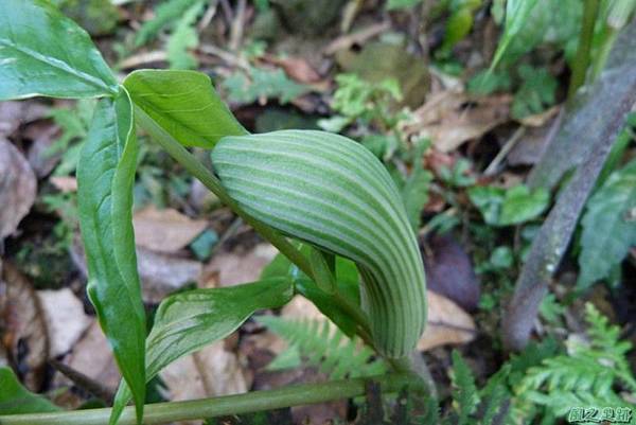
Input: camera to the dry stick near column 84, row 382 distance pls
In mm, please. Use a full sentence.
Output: From the viewpoint of this photo, the dry stick near column 84, row 382 is 476 mm away.
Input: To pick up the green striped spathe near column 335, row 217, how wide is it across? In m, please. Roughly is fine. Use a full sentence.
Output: The width of the green striped spathe near column 335, row 217 is 0.04 m.
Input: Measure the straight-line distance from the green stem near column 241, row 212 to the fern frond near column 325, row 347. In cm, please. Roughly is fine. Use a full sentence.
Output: The real-world distance between the green stem near column 241, row 212 and the fern frond near column 325, row 347 is approximately 18 cm.
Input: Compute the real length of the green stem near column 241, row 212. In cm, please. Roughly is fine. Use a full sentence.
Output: At full length, the green stem near column 241, row 212 measures close to 12 cm.
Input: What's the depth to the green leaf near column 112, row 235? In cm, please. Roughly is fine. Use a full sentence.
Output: The green leaf near column 112, row 235 appears at a camera distance of 32 cm.
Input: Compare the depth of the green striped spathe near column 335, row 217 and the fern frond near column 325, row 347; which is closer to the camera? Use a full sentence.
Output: Depth-wise, of the green striped spathe near column 335, row 217 and the fern frond near column 325, row 347, the nearer is the green striped spathe.
